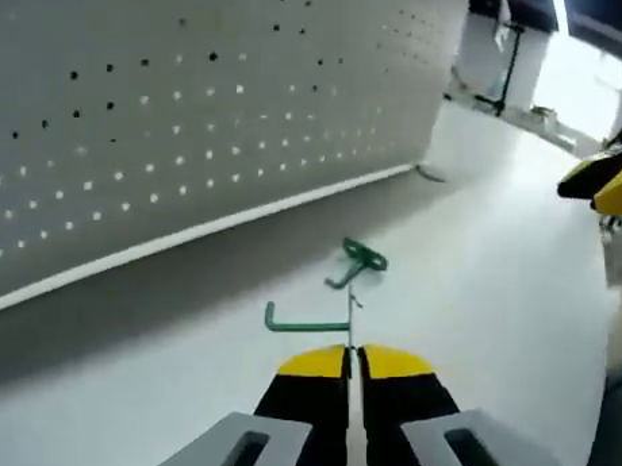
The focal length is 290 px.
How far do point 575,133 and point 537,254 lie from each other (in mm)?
4548

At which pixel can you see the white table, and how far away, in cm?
[494, 285], 23.9 cm

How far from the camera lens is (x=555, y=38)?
2.687 m

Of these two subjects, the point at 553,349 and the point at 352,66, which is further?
the point at 352,66

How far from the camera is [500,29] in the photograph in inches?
48.63

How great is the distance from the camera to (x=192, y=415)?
5.18 inches

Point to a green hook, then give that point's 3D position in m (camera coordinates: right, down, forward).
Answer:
(307,327), at (-0.004, 0.066, 0.194)

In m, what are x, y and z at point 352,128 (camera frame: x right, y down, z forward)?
(0.045, -0.117, 0.308)

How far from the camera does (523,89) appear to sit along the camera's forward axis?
3475 mm

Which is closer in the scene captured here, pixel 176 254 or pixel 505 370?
pixel 505 370

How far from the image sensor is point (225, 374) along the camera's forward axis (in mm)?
157

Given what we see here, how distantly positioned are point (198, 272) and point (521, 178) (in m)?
0.659

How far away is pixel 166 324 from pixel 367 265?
16.9cm

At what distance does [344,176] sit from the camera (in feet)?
1.138

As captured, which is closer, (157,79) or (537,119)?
(157,79)

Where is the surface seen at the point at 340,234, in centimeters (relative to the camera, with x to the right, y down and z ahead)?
(2.9, 0.1, 28.4)

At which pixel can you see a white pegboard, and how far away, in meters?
(183, 83), 0.169 meters

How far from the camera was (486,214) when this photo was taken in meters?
0.356

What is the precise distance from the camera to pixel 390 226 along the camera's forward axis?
11.97 inches

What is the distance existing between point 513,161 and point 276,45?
28.63 inches
